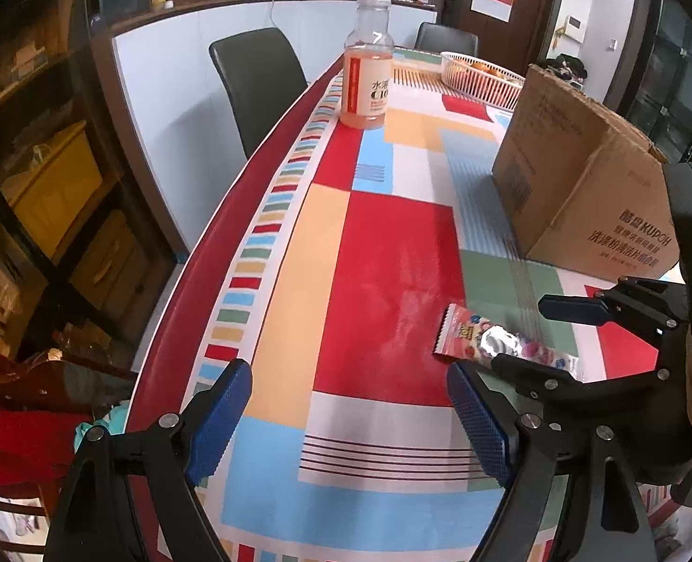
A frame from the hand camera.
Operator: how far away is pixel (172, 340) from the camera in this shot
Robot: around 16.9 cm
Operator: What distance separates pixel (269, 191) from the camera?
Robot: around 25.5 cm
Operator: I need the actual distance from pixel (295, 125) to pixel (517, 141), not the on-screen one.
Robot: around 27.3 cm
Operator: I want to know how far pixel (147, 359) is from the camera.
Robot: around 16.0 cm
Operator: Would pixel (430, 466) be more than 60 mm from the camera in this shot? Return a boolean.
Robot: true
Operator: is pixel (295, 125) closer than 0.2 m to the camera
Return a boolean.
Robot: false
